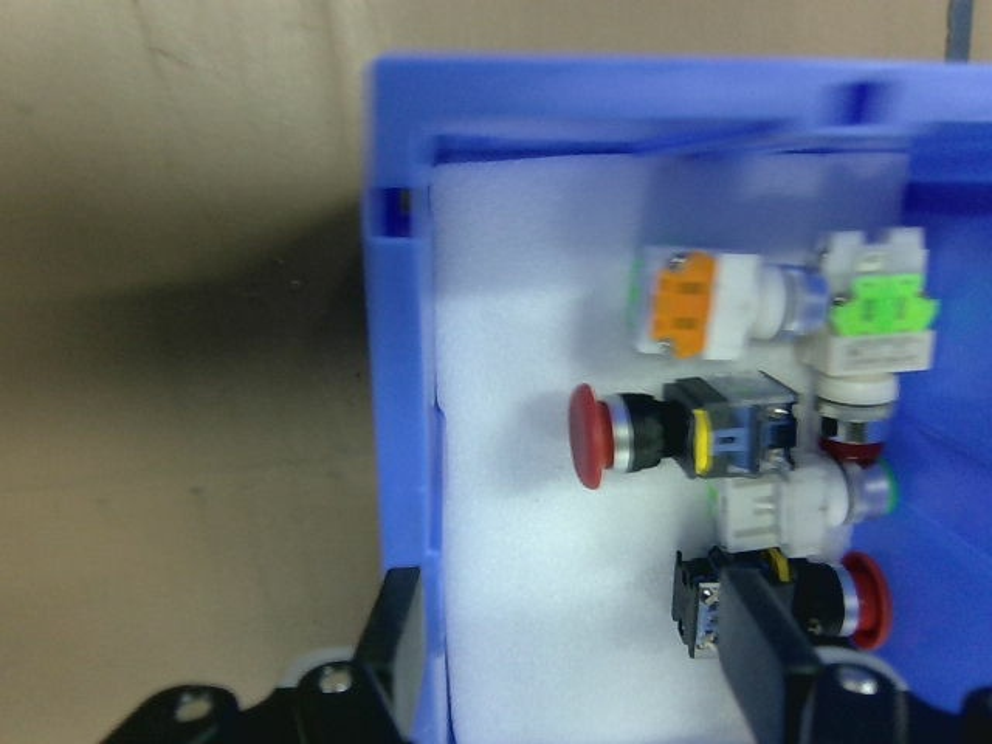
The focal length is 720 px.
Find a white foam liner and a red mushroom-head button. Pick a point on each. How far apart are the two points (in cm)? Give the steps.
White foam liner: at (527, 465), depth ≈ 30.0 cm
Red mushroom-head button: at (589, 436), depth ≈ 25.4 cm
Difference across the image ≈ 2.6 cm
Depth difference = 30.0 - 25.4 = 4.6 cm
Straight-line distance = √(difference across the image² + depth difference²) = √(2.6² + 4.6²) = 5.3 cm
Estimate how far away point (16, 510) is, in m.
0.306
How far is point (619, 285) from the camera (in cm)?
28.2
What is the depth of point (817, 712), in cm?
10.1
